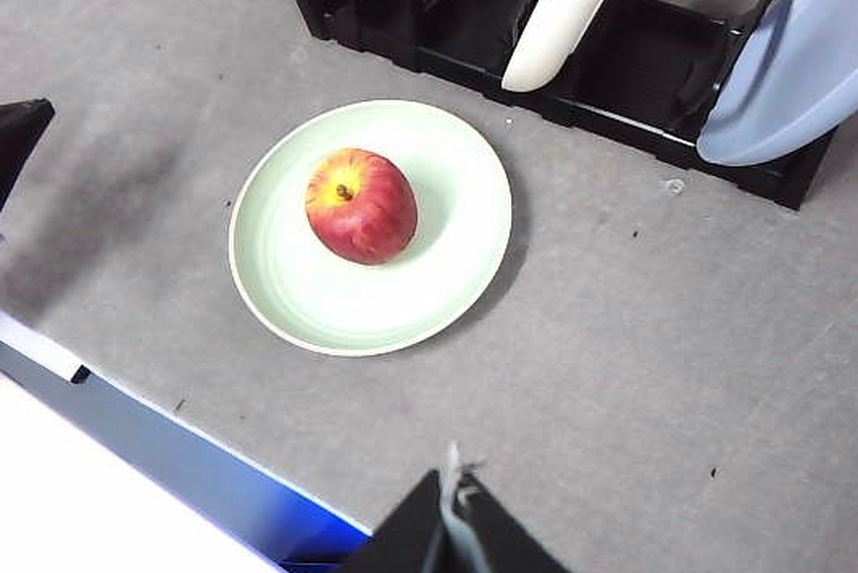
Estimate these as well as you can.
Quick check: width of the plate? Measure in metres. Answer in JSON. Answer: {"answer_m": 0.197}
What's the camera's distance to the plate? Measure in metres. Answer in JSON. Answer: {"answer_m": 0.511}
